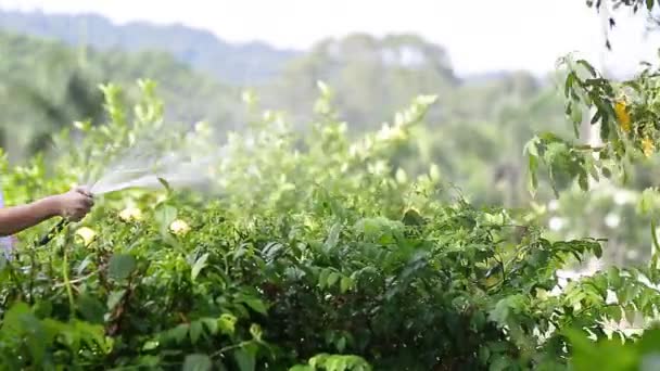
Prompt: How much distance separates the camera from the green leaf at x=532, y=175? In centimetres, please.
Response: Estimated at 392.5 centimetres.

